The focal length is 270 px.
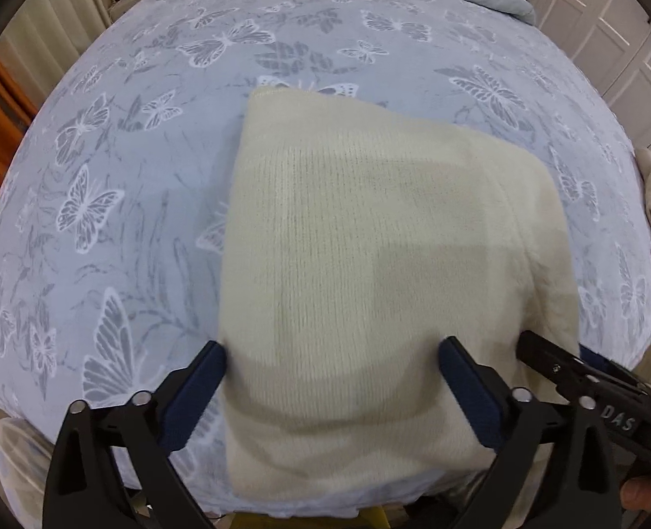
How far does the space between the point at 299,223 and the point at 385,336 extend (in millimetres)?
64

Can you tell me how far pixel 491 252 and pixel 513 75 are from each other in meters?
0.462

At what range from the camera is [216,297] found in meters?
0.186

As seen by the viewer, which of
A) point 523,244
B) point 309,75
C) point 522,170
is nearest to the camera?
point 523,244

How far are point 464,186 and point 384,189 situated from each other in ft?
0.167

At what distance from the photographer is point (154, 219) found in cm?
20.1

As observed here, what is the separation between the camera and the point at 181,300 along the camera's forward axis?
18.4 cm

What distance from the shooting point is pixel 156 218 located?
202mm

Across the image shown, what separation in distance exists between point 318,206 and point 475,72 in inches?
15.59

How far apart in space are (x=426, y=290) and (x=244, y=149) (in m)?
0.128

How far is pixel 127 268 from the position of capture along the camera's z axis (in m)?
0.188

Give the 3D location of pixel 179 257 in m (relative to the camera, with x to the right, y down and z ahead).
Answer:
(-0.117, -0.006, 0.193)

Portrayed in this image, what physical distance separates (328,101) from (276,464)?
0.223 m

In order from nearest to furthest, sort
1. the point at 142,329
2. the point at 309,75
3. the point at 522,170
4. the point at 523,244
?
the point at 523,244 < the point at 522,170 < the point at 142,329 < the point at 309,75

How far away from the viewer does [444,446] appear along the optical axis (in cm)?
11.1

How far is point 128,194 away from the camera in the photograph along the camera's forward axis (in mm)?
207

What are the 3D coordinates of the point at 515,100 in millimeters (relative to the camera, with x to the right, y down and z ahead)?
(293, -254, 279)

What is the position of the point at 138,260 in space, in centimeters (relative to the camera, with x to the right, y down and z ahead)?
(-16.0, -0.3, 19.1)

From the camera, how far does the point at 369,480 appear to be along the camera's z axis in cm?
11.0

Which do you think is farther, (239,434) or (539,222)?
(539,222)

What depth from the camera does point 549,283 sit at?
0.126 m

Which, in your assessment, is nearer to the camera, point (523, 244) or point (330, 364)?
point (330, 364)

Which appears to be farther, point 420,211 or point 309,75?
point 309,75
